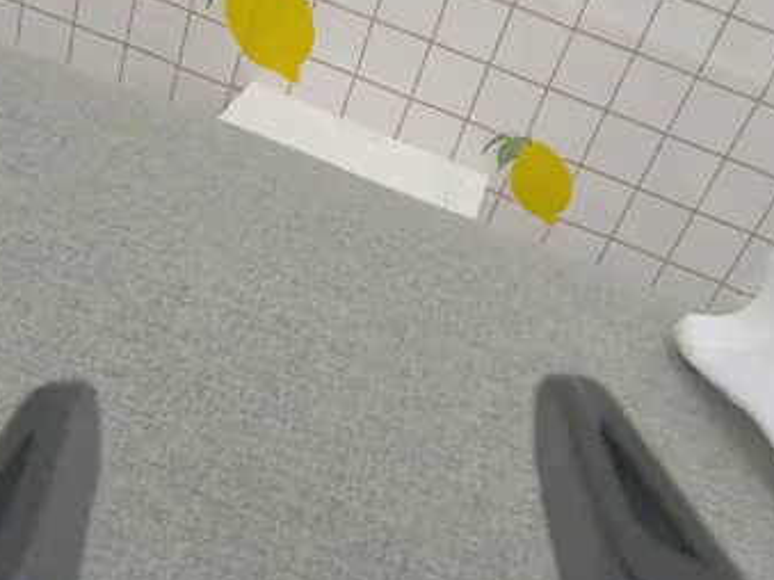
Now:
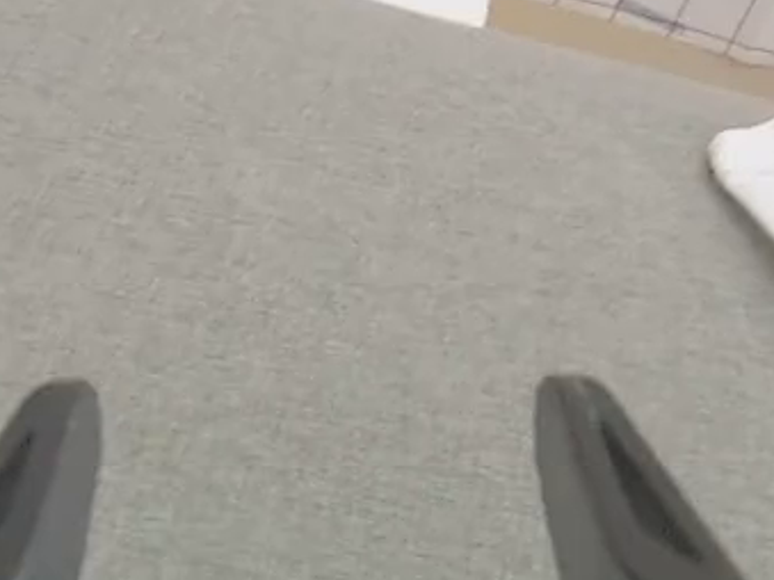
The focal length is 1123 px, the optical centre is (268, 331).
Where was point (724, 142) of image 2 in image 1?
[690, 323]
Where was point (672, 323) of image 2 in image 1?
hidden
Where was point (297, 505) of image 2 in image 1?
[205, 566]
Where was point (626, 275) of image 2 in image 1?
hidden
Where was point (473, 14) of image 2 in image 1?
hidden
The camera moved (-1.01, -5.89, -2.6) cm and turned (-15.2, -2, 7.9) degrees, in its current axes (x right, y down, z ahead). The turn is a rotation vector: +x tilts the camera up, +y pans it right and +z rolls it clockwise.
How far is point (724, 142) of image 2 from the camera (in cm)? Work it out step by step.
Same point in image 1: (690, 323)
Lens distortion: small
Without the rotation = (690, 323) rotated by (15.2, 2, -7.9) degrees = (729, -50)
Disparity in y = -50 - 142 = -192 px
Pixels from centre = -50 - 331 = -381 px
Depth = (focal length * move down - pixels from centre * move ahead) / disparity = (1123 * (-5.89) - (-381) * (-2.6)) / (-192) = (-6614.47 - 990.6) / (-192) = -7605.07 / (-192) = 39.6 cm
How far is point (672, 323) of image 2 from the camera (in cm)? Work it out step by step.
Same point in image 1: hidden, so can't triangulate
Estimated depth: about 34.0 cm
